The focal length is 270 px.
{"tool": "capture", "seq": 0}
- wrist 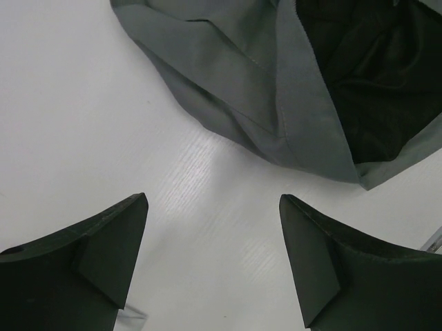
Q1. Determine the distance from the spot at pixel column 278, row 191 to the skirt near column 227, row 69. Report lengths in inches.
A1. 5.1 inches

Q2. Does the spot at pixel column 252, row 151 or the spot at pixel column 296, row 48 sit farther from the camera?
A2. the spot at pixel column 252, row 151

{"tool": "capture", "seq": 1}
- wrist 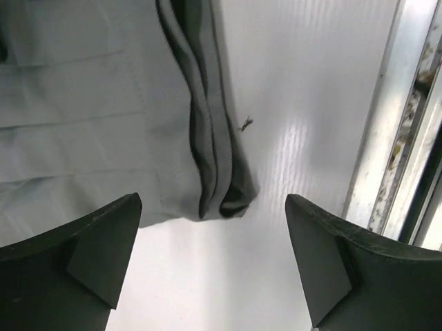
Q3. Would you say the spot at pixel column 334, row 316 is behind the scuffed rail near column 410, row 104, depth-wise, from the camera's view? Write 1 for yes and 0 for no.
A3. 0

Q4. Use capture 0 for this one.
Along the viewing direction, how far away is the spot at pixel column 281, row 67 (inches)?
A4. 7.2 inches

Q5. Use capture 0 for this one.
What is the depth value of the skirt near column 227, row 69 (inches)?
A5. 9.4 inches

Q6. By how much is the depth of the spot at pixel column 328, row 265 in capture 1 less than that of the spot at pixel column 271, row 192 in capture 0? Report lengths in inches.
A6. 7.5 inches

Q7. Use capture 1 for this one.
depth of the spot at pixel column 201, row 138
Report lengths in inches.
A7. 7.3 inches

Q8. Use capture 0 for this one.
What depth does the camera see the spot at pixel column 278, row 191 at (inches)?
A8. 11.1 inches

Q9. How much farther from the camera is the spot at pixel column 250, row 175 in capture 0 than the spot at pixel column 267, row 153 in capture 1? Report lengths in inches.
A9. 4.0 inches

